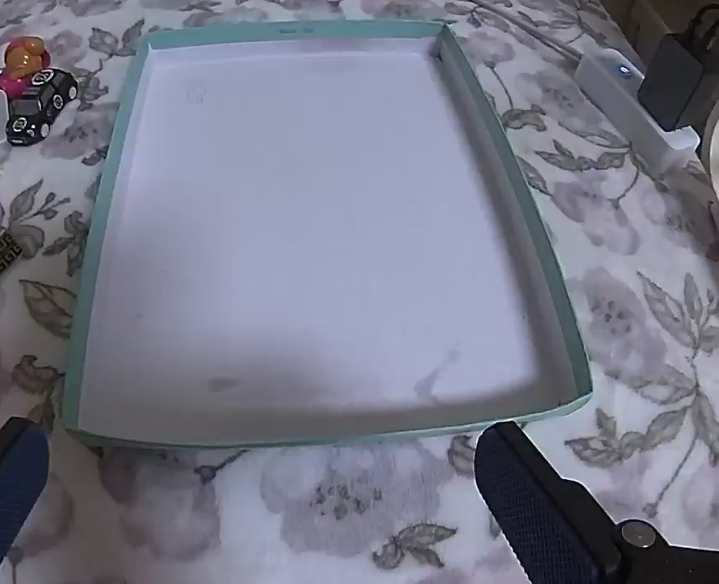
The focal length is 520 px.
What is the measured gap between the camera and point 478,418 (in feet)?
0.762

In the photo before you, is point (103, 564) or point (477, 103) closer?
point (103, 564)

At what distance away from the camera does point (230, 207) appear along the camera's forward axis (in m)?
0.280

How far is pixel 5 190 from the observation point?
0.276 m

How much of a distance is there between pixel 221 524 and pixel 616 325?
228mm

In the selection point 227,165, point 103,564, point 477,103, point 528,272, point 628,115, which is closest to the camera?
point 103,564

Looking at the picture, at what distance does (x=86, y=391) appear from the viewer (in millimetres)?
213

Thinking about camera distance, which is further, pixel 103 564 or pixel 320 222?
pixel 320 222

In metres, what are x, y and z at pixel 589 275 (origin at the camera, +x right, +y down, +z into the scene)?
(0.137, -0.008, 0.284)

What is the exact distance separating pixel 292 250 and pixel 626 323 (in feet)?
0.638

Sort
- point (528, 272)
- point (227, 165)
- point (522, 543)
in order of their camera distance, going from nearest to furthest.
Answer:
point (522, 543), point (528, 272), point (227, 165)

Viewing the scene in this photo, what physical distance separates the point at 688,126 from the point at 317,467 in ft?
1.184

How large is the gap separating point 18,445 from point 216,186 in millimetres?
228

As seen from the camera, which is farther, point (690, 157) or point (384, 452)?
point (690, 157)

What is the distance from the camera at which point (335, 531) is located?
0.202 metres

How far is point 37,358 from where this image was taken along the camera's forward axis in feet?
0.732

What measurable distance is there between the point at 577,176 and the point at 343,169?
0.163m

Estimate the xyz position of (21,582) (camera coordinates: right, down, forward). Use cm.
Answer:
(-14.2, 13.4, 16.6)

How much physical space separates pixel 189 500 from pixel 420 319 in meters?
0.138

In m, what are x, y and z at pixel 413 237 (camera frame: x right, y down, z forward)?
(0.030, -0.029, 0.281)

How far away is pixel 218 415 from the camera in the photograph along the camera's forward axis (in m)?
0.220

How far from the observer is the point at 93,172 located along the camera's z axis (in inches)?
11.39

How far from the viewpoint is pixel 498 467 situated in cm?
10.3
